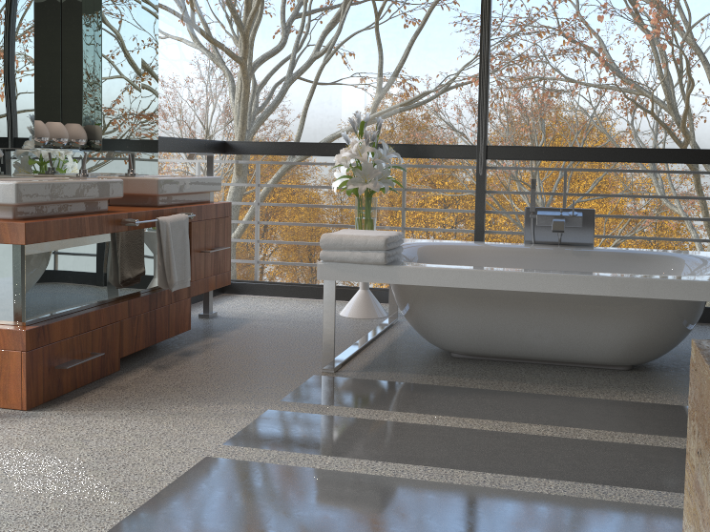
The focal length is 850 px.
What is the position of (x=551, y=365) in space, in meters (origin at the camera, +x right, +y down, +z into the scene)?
(0.94, 0.48, 4.06)

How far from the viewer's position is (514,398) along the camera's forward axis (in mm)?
3499

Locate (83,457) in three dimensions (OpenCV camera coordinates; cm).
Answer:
(-86, 61, 277)

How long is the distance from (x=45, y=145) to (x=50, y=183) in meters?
0.76

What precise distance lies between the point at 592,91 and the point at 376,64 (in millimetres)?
1948

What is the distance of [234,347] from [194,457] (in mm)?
1603

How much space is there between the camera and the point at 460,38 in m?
7.37

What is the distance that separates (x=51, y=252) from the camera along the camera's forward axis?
11.2 ft

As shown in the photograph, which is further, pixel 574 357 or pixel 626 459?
pixel 574 357

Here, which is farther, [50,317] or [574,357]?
[574,357]

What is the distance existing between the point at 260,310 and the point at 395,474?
2.91 m

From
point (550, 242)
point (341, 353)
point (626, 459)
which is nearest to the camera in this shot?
point (626, 459)

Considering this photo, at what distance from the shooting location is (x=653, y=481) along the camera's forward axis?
2.60 m

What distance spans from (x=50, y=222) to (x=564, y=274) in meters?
2.08

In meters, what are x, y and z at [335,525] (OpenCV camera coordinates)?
(-0.05, 0.68, 2.27)

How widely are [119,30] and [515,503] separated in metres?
3.30

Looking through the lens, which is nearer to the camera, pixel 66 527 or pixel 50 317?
pixel 66 527

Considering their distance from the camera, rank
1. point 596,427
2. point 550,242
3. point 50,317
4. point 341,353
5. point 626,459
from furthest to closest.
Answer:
point 550,242
point 341,353
point 50,317
point 596,427
point 626,459

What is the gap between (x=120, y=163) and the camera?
462 centimetres

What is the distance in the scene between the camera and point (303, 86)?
26.0ft

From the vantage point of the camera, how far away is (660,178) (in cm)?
1909

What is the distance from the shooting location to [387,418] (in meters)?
3.21

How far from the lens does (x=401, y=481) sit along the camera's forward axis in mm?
2580
